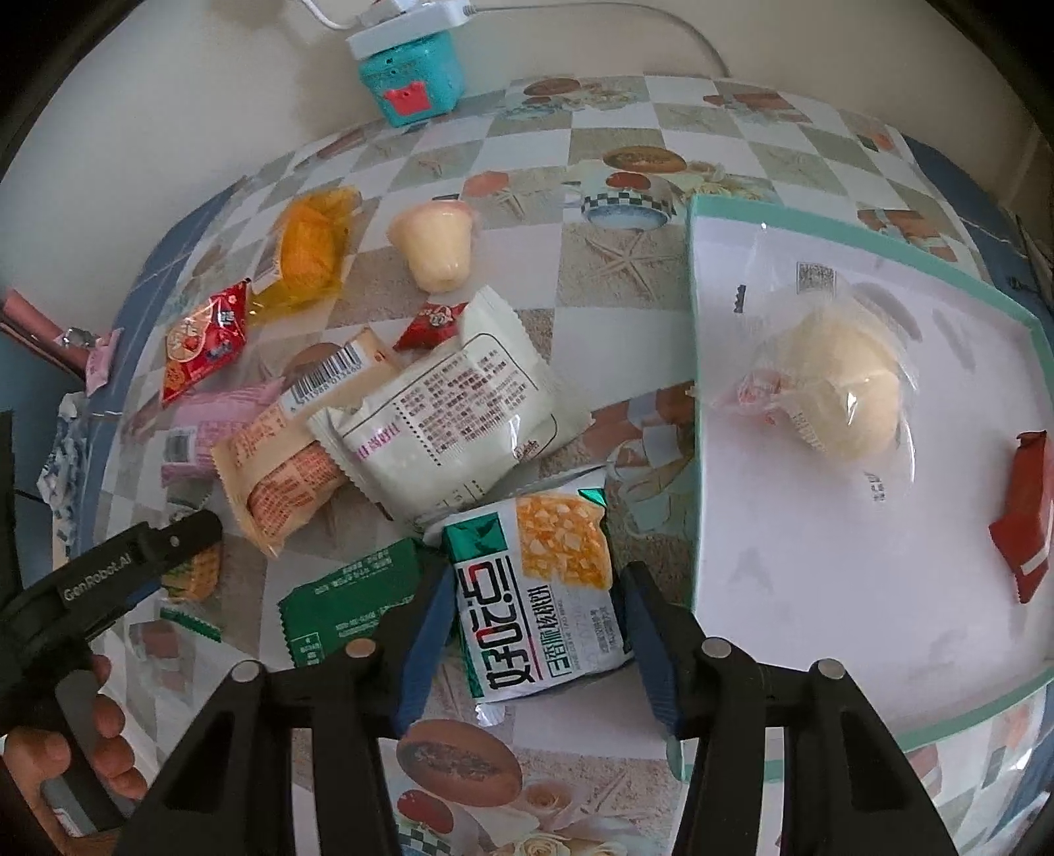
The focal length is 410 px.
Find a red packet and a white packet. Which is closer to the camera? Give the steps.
Red packet: at (206, 340), depth: about 18.8 cm
White packet: at (481, 405), depth: about 13.2 cm
Depths: 13.2 < 18.8
Closer to the camera: white packet
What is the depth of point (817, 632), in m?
0.114
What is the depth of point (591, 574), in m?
0.115
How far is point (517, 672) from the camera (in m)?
0.107
